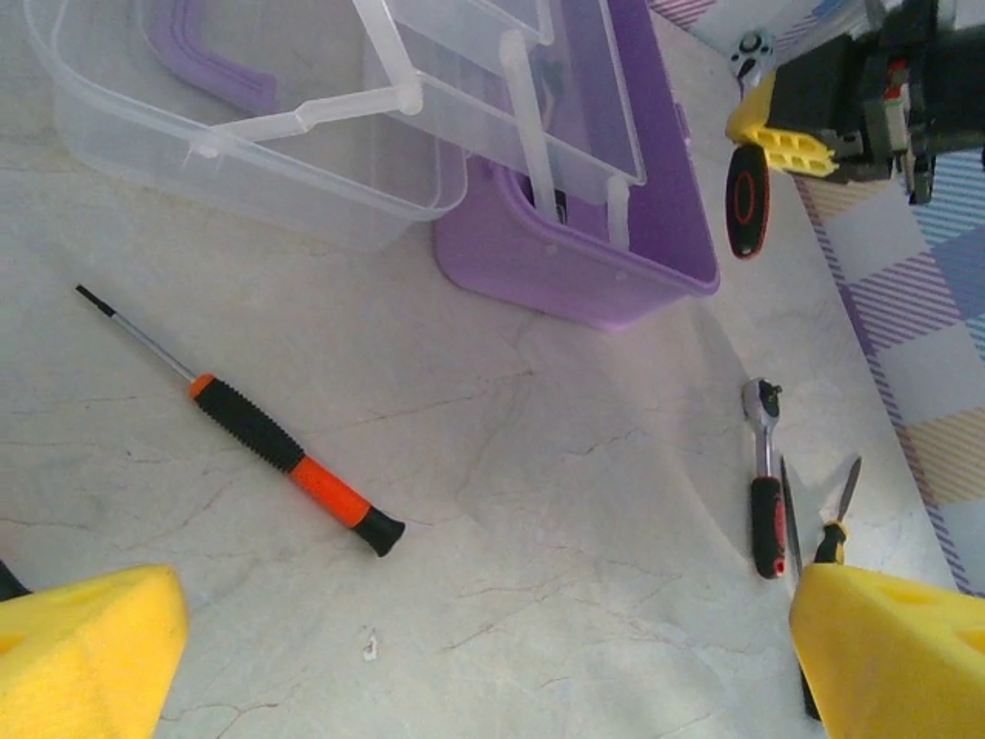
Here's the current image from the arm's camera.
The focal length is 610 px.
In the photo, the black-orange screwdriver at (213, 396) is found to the left of the gripper.
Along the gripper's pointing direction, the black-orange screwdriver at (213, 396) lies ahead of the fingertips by 4.8 inches.
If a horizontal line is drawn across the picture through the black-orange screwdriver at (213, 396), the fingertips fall below it.
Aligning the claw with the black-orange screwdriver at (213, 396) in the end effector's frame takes 3.8 inches left and 1.2 inches down.
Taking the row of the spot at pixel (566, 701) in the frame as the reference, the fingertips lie above it.
